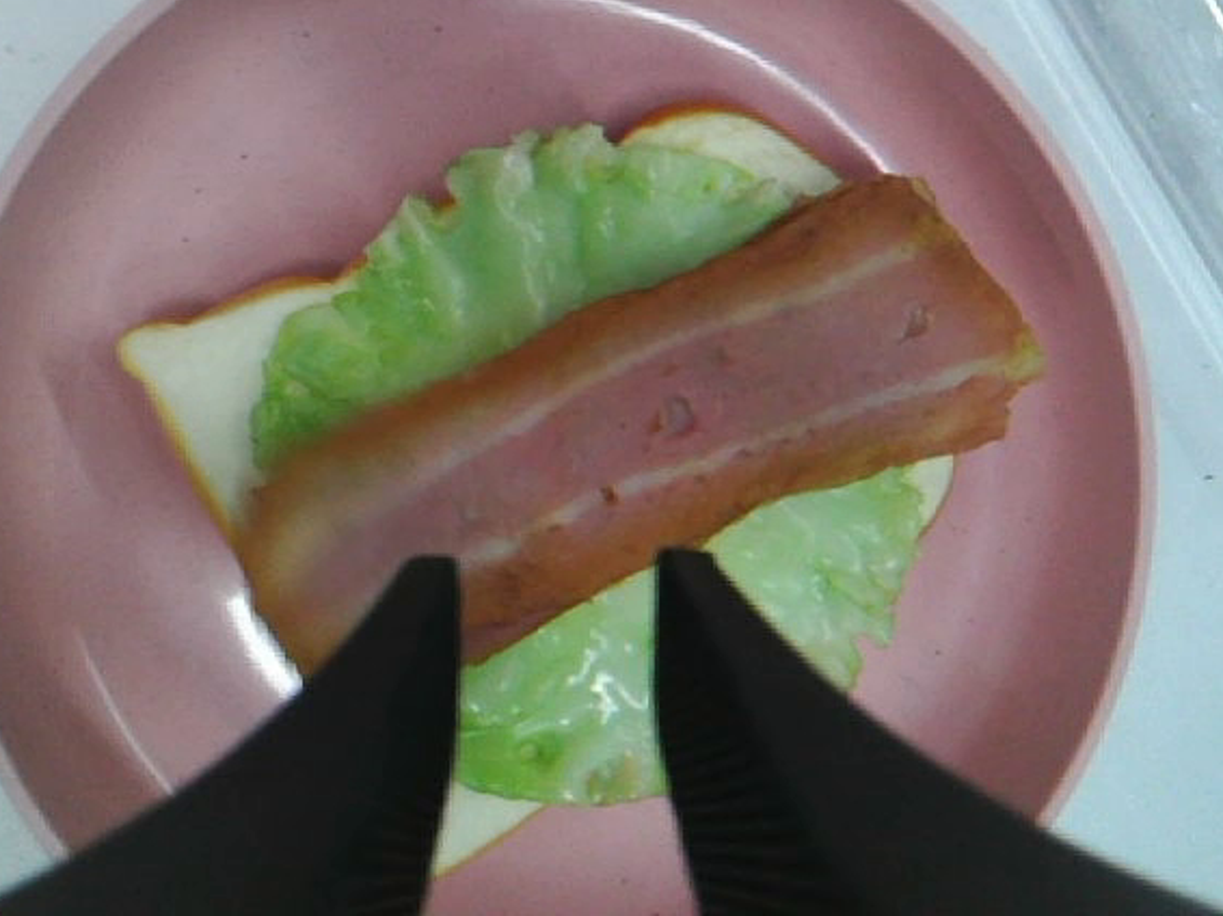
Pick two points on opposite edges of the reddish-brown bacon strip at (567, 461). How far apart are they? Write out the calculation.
True size ≈ 13.6 cm
Edges: (256, 593), (995, 281)
Size in pixels = sqrt((995 - 256)^2 + (593 - 281)^2) = 802 px
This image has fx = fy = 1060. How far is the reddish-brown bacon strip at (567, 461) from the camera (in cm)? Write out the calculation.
Depth = focal length * true size / size in pixels = 1060 * 13.6 / 802 = 18.0 cm
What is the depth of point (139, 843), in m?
0.067
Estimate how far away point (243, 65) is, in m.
0.189
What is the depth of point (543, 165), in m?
0.184
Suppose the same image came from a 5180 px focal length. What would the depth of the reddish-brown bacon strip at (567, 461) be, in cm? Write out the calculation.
Depth = focal length * true size / size in pixels = 5180 * 13.6 / 802 = 87.8 cm
